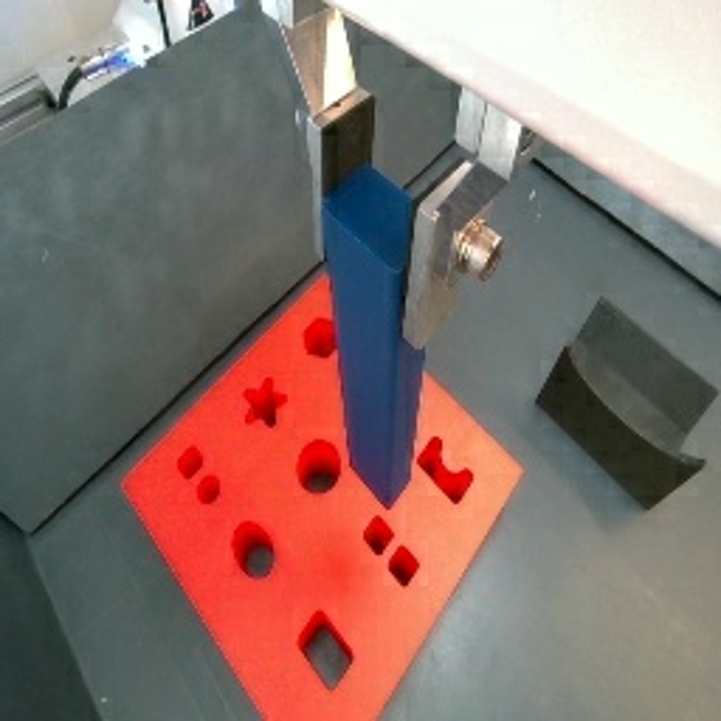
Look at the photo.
Prompt: How far away does the red block at x=328, y=539 sit from the point where this was shot? I need it in centimeters. No need to be exact.
Response: The red block at x=328, y=539 lies at roughly 33 centimeters from the camera.

Prompt: In this picture, how far from the camera is the surface at x=260, y=623? I need it in centimeters. No need to be exact.
Response: The distance from the camera to the surface at x=260, y=623 comes out to 31 centimeters.

Prompt: please estimate depth for the surface at x=499, y=291
I need it in centimeters. No need to be exact.
Response: The z-distance from the camera to the surface at x=499, y=291 is 50 centimeters.

Prompt: Based on this photo, what's the distance between the red block at x=328, y=539 and the surface at x=666, y=119? I need it in centimeters. No need to be exact.
Response: A straight line from the red block at x=328, y=539 to the surface at x=666, y=119 would be 30 centimeters long.

Prompt: please estimate depth for the surface at x=319, y=190
I need it in centimeters. No need to be exact.
Response: From the viewpoint of this photo, the surface at x=319, y=190 is 14 centimeters away.

Prompt: Relative to the camera, is the surface at x=178, y=423 nearer than the surface at x=666, y=119? Reply YES or NO.
Response: NO

